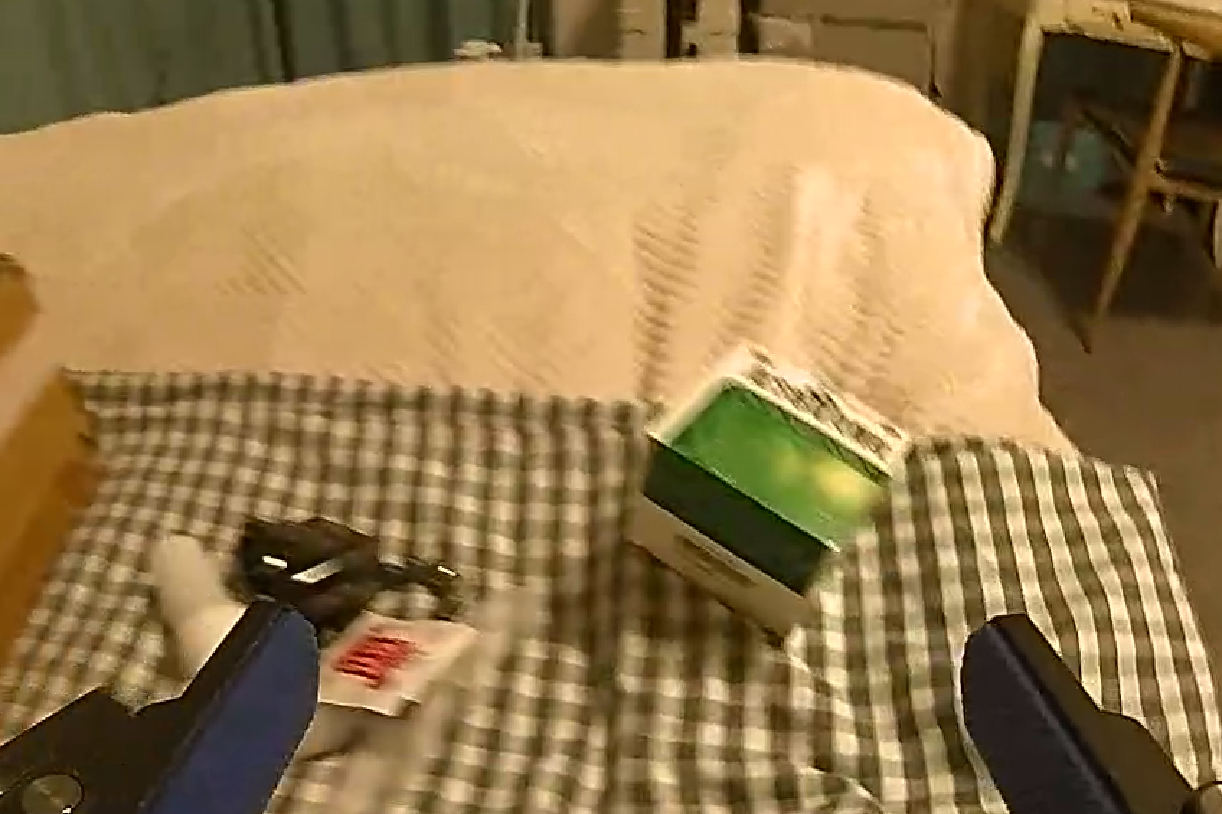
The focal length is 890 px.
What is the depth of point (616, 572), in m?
0.398
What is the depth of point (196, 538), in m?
0.416
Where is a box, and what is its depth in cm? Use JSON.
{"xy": [768, 467], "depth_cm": 34.7}
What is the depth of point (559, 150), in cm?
63.1
